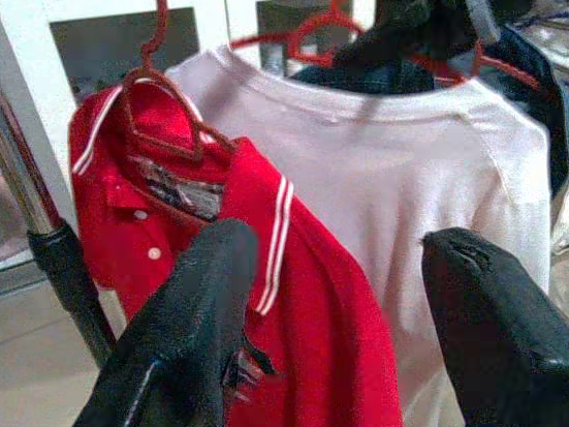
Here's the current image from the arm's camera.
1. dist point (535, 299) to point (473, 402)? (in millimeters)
22 millimeters
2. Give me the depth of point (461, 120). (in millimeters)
341 millimeters
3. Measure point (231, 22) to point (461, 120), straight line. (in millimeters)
632 millimeters
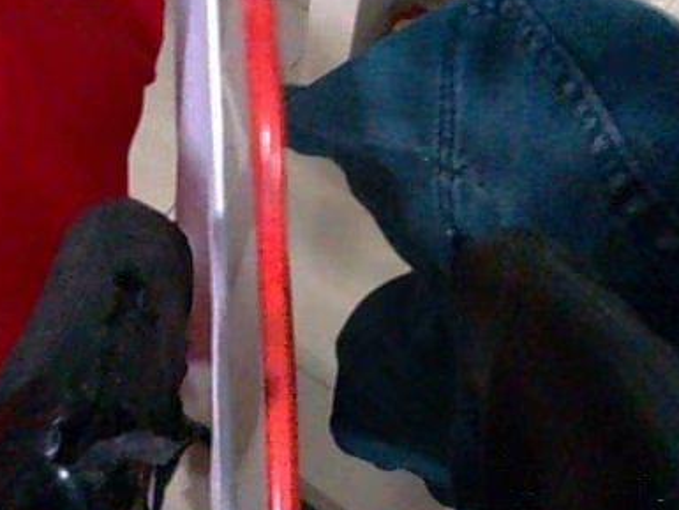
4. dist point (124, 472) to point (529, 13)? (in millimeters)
181 millimeters
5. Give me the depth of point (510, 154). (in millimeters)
207 millimeters
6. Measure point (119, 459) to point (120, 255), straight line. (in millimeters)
23 millimeters
